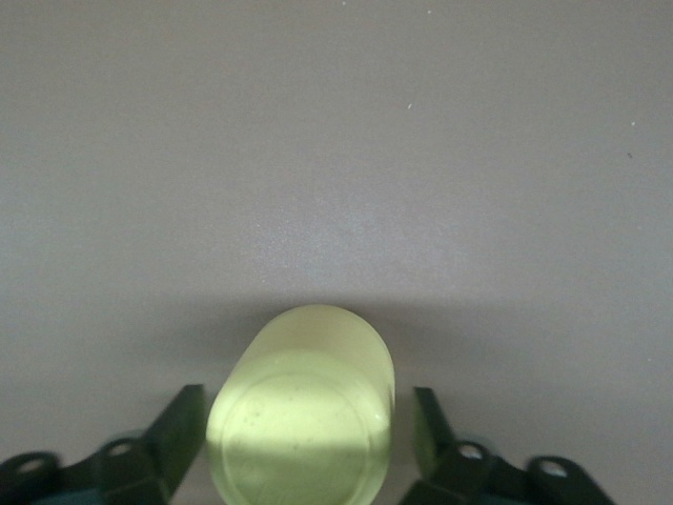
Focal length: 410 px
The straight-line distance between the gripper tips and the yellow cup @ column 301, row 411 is 47 mm.
